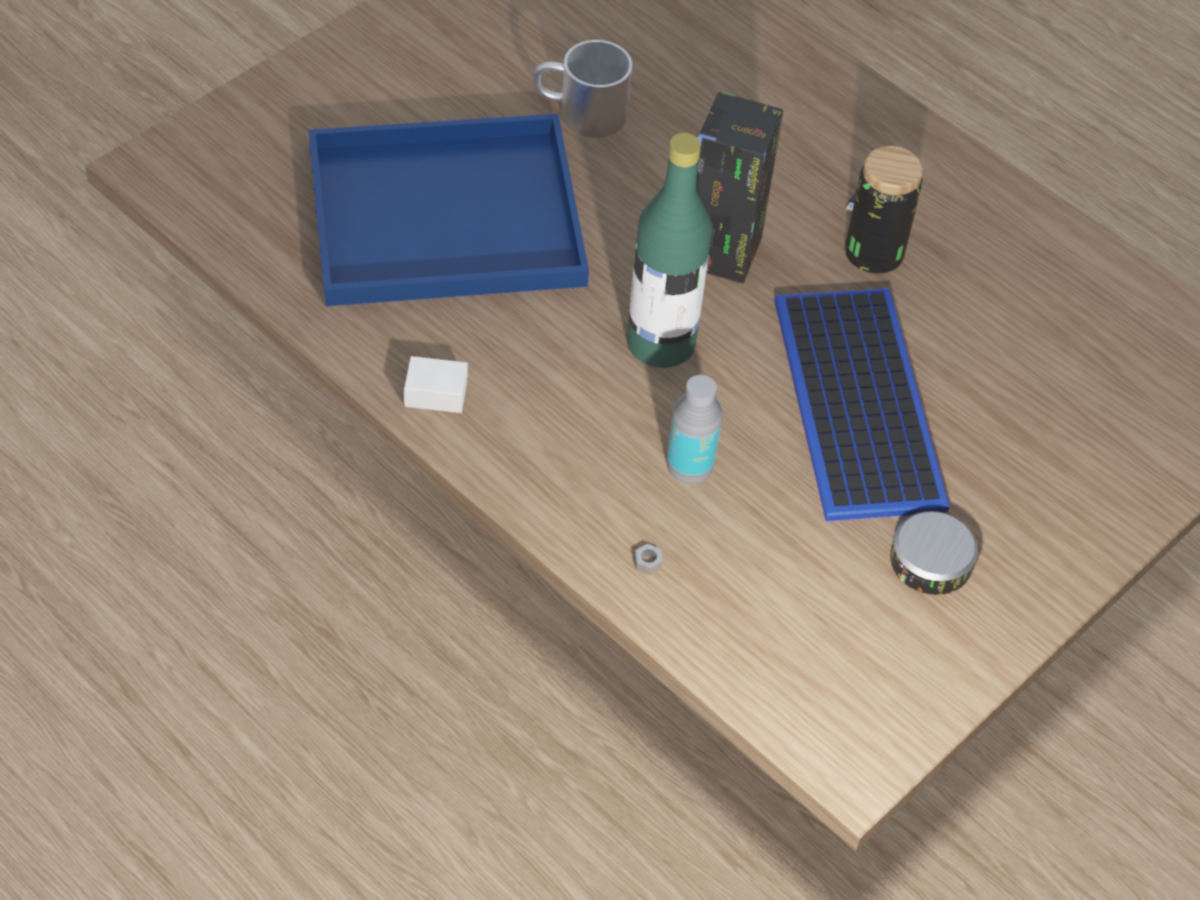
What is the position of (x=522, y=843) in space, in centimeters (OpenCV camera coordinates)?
(-9.6, 48.9, 273.9)

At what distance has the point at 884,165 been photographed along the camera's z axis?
2.390 metres

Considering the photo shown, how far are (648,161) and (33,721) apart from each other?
105.9 cm

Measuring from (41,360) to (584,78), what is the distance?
1.002 meters

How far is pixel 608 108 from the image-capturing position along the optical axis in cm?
255.8

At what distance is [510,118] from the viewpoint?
100.96 inches

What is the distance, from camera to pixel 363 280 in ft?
7.981

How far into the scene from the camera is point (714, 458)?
2.283 m

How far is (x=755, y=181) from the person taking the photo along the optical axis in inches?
92.02

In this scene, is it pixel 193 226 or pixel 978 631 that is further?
pixel 193 226

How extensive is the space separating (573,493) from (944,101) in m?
1.566

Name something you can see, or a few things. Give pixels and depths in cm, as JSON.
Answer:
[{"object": "box", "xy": [736, 179], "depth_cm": 234.4}]

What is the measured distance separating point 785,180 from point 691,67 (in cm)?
21.2

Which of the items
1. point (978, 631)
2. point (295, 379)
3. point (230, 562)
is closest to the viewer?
point (978, 631)

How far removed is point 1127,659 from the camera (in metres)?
2.955

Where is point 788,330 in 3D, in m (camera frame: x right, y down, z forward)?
(0.206, -0.131, 2.409)

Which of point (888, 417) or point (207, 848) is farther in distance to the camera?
point (207, 848)

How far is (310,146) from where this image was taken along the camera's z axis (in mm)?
2518
